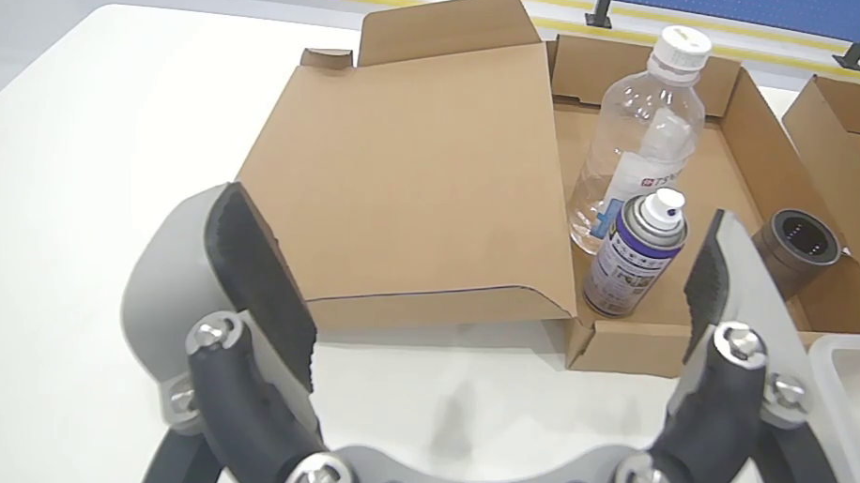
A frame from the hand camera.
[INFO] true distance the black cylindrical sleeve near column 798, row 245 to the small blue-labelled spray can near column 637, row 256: 14.5 cm
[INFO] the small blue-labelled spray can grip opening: 4.0 cm
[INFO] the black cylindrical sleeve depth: 32.4 cm
